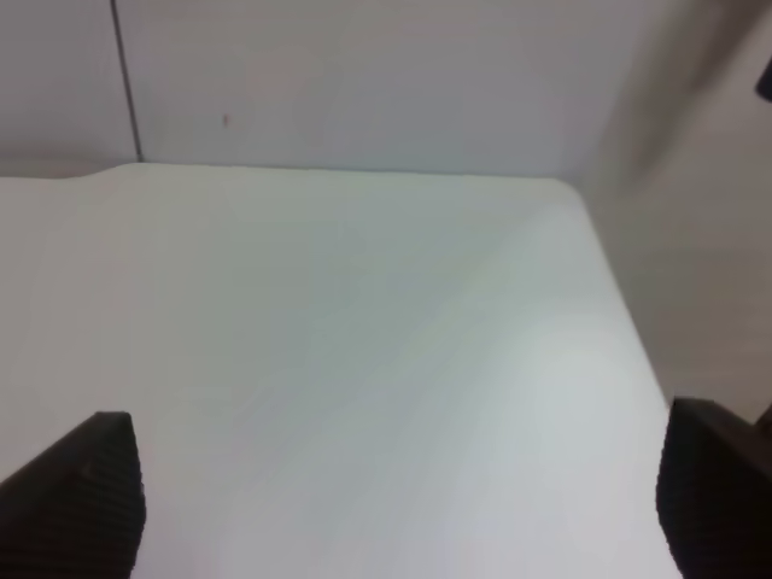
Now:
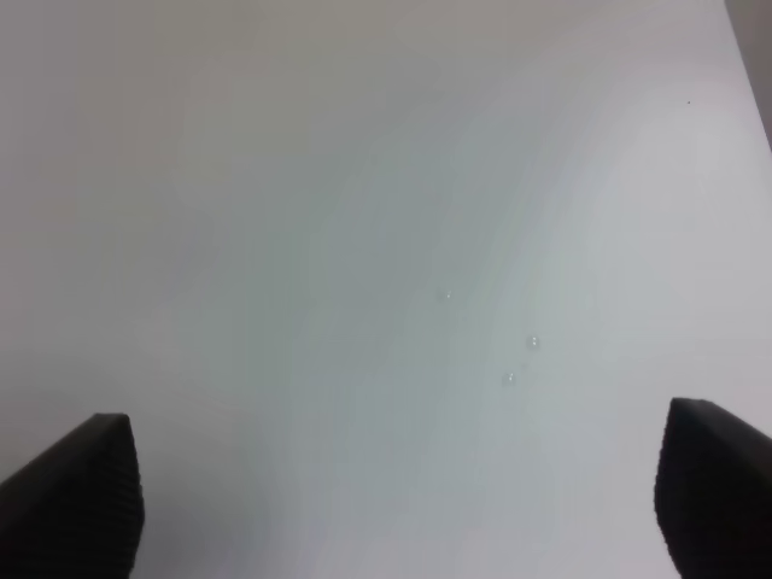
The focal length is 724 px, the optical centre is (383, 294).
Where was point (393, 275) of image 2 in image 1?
out of view
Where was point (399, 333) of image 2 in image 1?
out of view
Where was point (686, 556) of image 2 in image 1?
on the gripper
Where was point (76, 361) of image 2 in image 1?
out of view
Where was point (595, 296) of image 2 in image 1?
out of view
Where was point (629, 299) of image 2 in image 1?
out of view
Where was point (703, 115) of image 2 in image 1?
[592, 388]
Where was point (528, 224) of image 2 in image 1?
[445, 525]
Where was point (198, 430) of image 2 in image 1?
out of view
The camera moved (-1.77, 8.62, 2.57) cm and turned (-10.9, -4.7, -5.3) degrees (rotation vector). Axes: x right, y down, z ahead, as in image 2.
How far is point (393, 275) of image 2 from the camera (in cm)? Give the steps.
In image 1: out of view, so can't triangulate
Estimated depth ~ 35.2 cm
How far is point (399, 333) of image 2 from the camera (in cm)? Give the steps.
In image 1: out of view, so can't triangulate
Estimated depth ~ 34.0 cm
